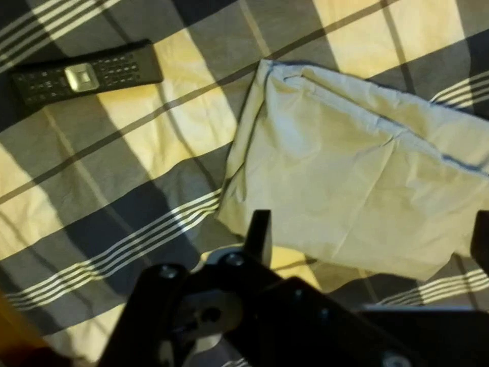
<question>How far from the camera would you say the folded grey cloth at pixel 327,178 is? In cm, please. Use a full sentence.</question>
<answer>From the lens, the folded grey cloth at pixel 327,178 is about 54.9 centimetres away.</answer>
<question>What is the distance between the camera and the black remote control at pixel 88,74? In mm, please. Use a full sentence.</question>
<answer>From the lens, the black remote control at pixel 88,74 is about 483 millimetres away.</answer>
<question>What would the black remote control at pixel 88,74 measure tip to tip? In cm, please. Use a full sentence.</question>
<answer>The longest visible dimension of the black remote control at pixel 88,74 is 19.4 centimetres.</answer>
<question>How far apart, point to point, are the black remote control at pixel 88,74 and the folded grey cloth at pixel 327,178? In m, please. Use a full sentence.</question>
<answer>The direct distance between the black remote control at pixel 88,74 and the folded grey cloth at pixel 327,178 works out to 0.347 metres.</answer>
